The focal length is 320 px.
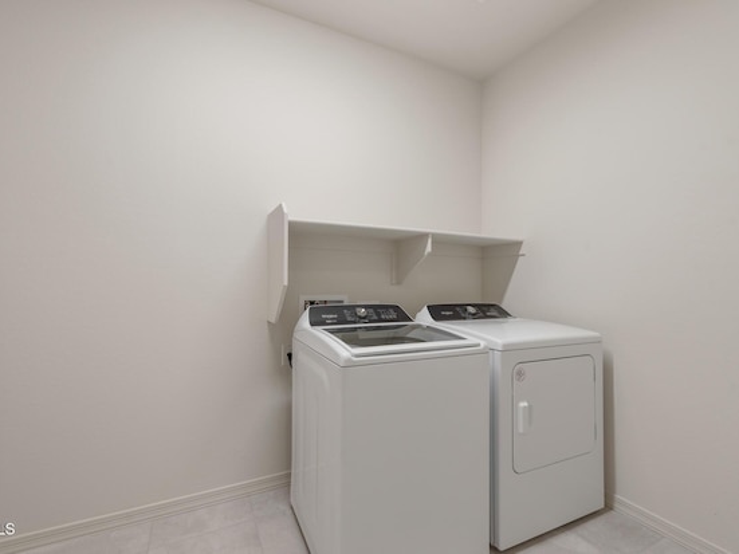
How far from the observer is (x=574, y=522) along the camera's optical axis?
1565 mm

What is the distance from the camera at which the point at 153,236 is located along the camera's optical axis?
149 cm

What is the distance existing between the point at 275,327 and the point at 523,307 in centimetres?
158

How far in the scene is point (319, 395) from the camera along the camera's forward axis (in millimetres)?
1226

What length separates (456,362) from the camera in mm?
1237

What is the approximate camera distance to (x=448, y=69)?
2.35 meters

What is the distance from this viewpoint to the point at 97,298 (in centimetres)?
138

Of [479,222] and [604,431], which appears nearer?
[604,431]

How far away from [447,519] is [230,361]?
46.8 inches

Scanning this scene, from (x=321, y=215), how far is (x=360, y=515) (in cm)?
143

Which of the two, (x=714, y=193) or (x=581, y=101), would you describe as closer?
(x=714, y=193)

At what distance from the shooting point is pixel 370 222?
205 cm

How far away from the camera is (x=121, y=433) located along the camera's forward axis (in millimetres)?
1410

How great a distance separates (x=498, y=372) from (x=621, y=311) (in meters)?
0.80

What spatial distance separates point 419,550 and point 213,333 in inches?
49.9

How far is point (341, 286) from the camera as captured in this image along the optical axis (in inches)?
76.8

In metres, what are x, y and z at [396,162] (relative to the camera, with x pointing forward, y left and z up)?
(2.15, -0.17, 0.76)

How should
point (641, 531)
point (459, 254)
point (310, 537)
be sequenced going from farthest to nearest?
point (459, 254) > point (641, 531) > point (310, 537)

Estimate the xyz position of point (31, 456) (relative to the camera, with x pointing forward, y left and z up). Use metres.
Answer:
(1.26, 1.41, -0.75)

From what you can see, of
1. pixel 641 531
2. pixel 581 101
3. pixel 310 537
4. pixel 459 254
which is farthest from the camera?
pixel 459 254

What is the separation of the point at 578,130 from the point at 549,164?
219mm

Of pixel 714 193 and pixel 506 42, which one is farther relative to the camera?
pixel 506 42

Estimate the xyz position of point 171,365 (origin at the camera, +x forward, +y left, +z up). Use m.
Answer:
(1.51, 0.97, -0.43)
